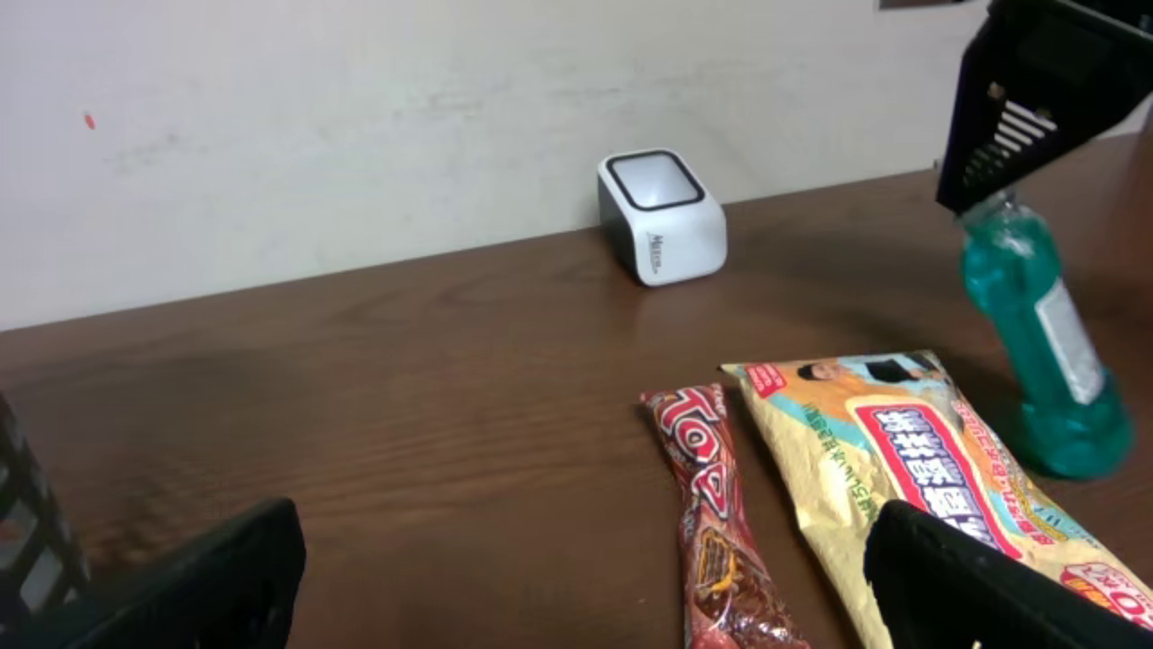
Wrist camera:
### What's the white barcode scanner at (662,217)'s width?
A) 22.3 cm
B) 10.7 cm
B) 10.7 cm

